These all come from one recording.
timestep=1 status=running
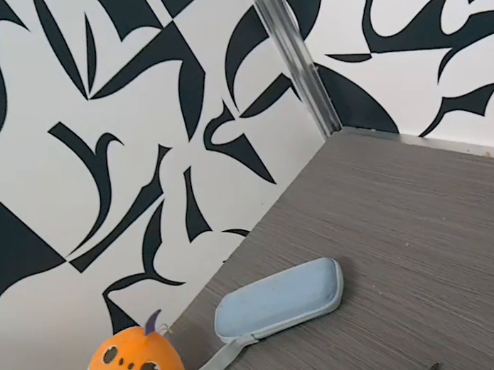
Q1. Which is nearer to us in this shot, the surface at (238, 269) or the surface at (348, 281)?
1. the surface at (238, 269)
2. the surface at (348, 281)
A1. 2

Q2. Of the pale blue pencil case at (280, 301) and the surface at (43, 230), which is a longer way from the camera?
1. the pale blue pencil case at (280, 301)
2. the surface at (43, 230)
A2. 2

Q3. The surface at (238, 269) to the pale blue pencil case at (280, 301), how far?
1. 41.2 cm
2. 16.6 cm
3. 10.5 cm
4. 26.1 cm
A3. 2

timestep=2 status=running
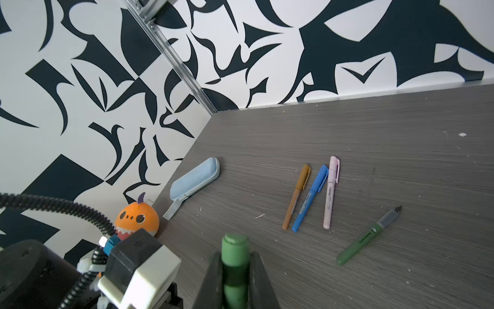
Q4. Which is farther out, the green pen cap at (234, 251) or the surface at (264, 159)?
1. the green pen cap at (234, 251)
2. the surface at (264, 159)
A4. 2

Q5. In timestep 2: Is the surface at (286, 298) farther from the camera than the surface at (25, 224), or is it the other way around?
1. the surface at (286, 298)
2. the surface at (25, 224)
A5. 2

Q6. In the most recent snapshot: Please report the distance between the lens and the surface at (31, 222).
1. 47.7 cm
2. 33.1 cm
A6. 1

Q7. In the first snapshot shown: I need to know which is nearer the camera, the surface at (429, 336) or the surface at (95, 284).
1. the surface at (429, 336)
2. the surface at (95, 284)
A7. 1

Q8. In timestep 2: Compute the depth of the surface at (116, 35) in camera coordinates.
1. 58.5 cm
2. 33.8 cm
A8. 1

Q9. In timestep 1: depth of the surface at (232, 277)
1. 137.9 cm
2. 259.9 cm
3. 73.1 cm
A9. 3

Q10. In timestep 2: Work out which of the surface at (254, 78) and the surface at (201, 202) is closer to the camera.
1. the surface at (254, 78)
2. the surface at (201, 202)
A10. 2

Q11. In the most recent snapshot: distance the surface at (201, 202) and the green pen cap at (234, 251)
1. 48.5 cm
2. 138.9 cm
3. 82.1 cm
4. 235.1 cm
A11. 1

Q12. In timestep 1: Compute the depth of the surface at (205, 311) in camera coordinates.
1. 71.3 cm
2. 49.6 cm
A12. 1

